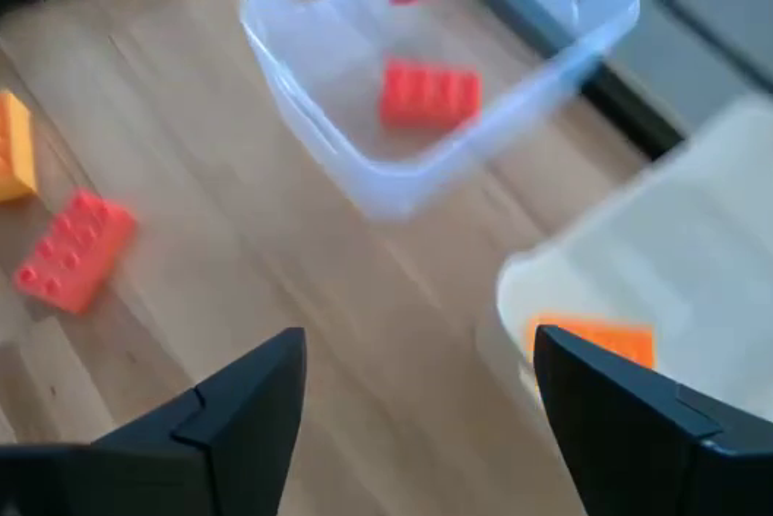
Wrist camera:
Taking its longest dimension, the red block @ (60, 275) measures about 6.4 centimeters.
